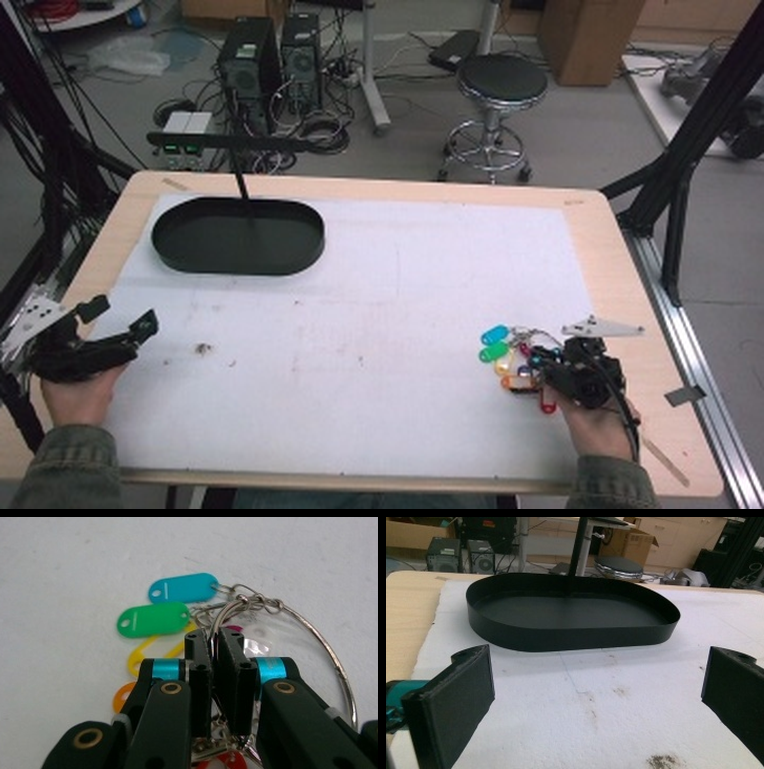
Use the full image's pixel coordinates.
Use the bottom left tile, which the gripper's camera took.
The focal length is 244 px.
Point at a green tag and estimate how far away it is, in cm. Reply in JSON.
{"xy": [153, 619], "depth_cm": 15.3}
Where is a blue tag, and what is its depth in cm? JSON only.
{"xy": [183, 588], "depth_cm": 16.6}
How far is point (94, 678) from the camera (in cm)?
14.2
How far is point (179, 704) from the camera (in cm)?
6.3
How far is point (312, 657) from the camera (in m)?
0.138
